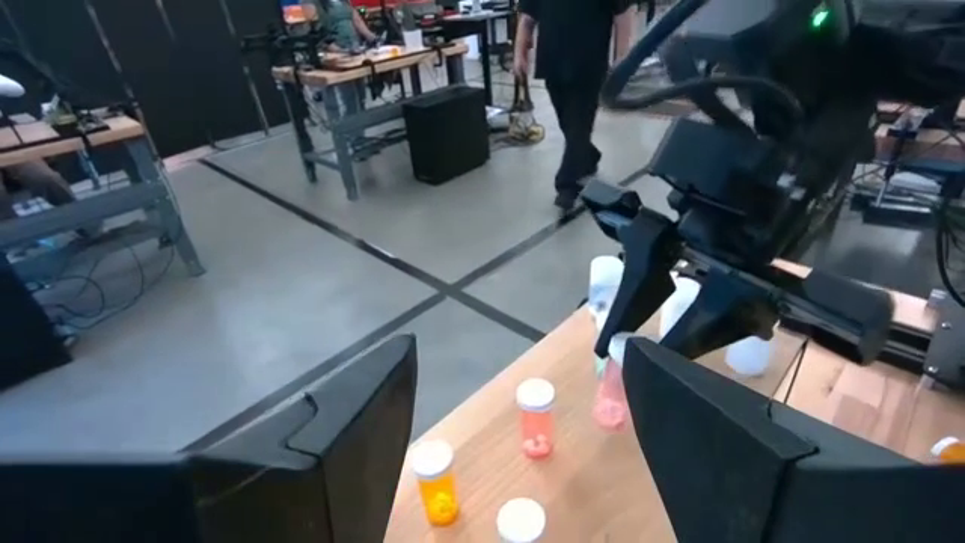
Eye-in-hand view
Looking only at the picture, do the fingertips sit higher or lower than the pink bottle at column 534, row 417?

higher

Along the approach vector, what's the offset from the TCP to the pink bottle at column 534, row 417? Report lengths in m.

0.198

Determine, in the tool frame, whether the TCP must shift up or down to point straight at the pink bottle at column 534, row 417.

down

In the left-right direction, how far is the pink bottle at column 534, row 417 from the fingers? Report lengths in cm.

2.4 right

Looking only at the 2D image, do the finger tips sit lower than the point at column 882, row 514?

no

